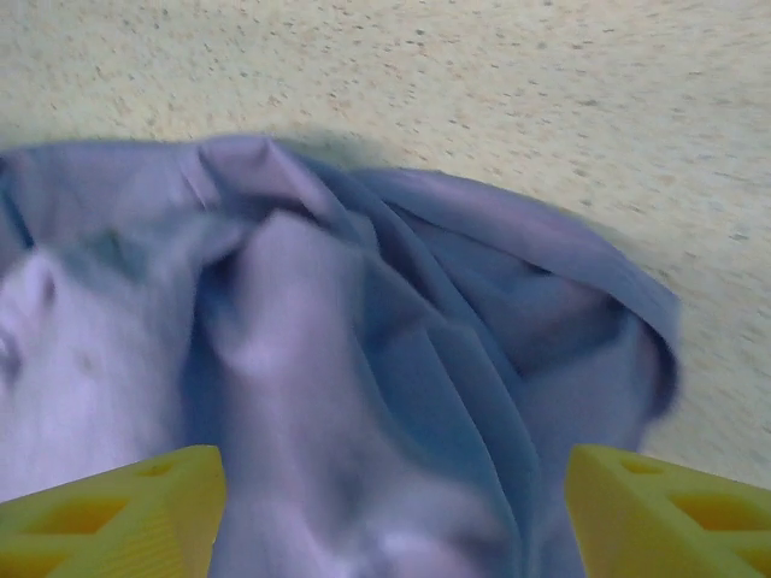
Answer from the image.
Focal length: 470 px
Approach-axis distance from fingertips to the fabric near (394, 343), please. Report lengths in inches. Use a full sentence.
Depth-wise, along the approach, the fabric near (394, 343) lies in front of the fingers by 2.5 in.

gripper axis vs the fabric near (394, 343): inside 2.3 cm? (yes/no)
Yes.

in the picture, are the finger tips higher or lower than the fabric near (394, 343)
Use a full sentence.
The finger tips are lower in the picture.

